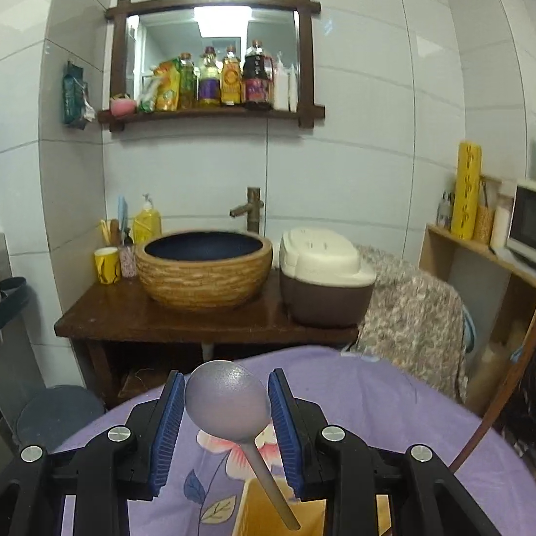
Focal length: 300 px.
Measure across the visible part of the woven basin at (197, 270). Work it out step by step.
Real size ≈ 32.9 cm
Edges: (138, 270), (268, 270)
Size in pixels = 268 - 138 = 130 px
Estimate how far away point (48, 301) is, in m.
0.74
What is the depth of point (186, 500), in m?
0.30
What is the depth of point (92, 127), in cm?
80.8
